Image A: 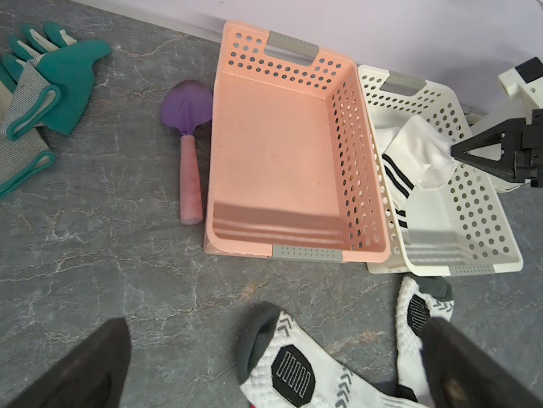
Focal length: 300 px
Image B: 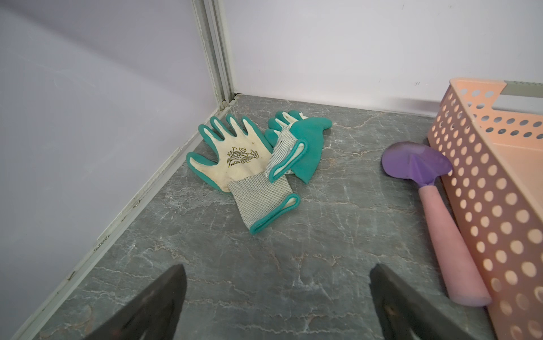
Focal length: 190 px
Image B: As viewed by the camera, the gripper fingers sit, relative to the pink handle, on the left.
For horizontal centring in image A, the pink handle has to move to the right.
